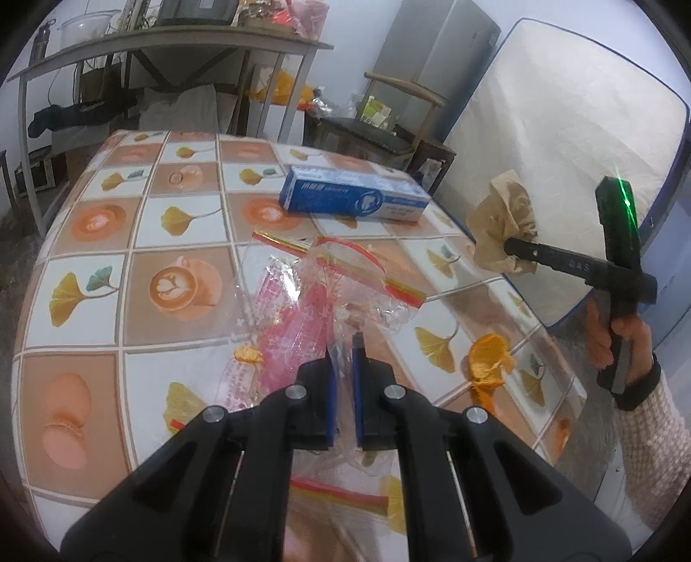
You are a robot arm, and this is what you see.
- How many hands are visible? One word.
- One
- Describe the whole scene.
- A table with a checkered cloth of leaf and coffee cup pictures holds a blue and white box, clear plastic bags and a crumpled orange piece. On the right, a hand holds a black gripper that has a crumpled brown piece at its tip, while another black gripper reaches in from the bottom. Behind the table are a chair, a cluttered desk and a large white panel.
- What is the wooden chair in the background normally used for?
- Sitting on
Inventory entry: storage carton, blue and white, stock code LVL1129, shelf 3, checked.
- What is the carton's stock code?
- LVL1129
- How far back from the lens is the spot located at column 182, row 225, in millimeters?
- 225 millimetres
